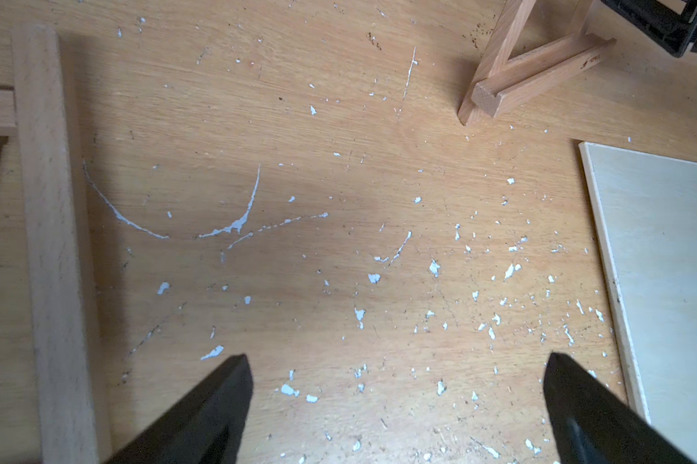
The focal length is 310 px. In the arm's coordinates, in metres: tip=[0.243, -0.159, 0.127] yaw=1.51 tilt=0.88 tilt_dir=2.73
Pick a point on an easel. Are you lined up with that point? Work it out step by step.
Easel: pixel (507, 81)
Spot straight below the gripper: (321, 341)
Error right in the picture: about 0.132 m
Error up in the picture: about 0.189 m
Picture right, in the arm's axes = (cos(yaw), sin(yaw)) = (cos(1.51), sin(1.51)) = (0.061, 0.998)
Picture up, in the arm's axes = (-sin(yaw), cos(yaw)) = (-0.998, 0.061)
Move = error right * picture right + error up * picture up = 0.132 * (0.061, 0.998) + 0.189 * (-0.998, 0.061) = (-0.181, 0.143) m
Target = tip + move = (0.243, -0.159) + (-0.181, 0.143) = (0.062, -0.016) m
Distance to move = sqrt((-0.181)^2 + 0.143^2) = 0.231 m
Lined up (within 0.02 m)? 0.231 >= 0.02, so no
